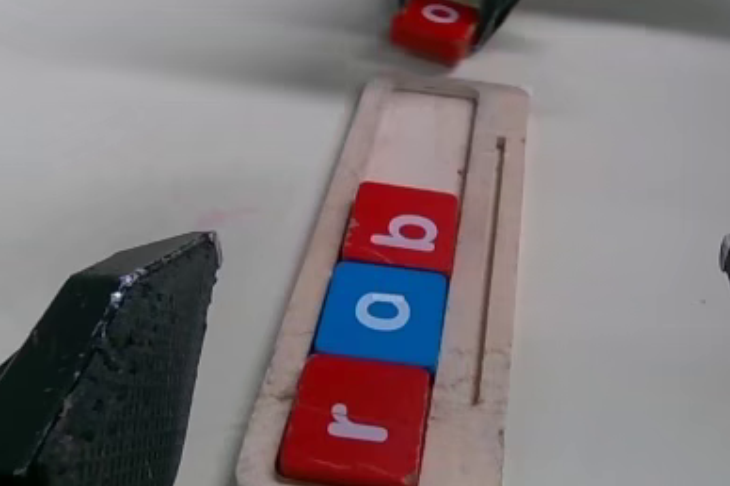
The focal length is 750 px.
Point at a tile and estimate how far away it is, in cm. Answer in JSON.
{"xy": [356, 424], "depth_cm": 17.1}
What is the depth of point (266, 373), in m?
0.19
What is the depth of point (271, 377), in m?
0.18
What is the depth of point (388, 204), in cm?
22.5
